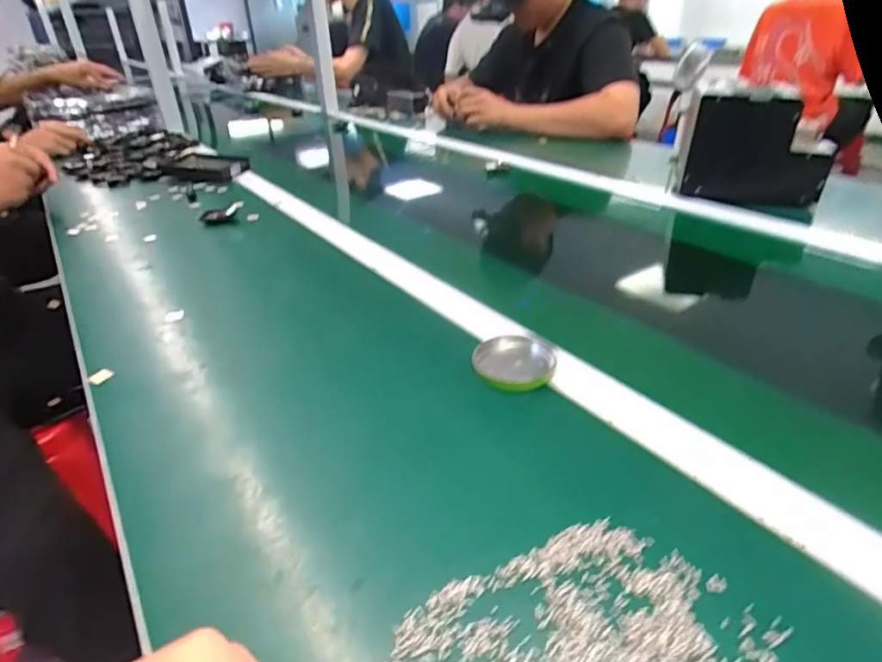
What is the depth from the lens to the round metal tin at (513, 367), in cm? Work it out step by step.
Opposite edges: (471, 362), (556, 362)
True span parallel to the image plane ≈ 7.1 cm
Apparent span = 556 - 471 = 85 px
Focal length ≈ 530 px
Depth = focal length * true span / apparent span = 530 * 7.1 / 85 = 44.3 cm
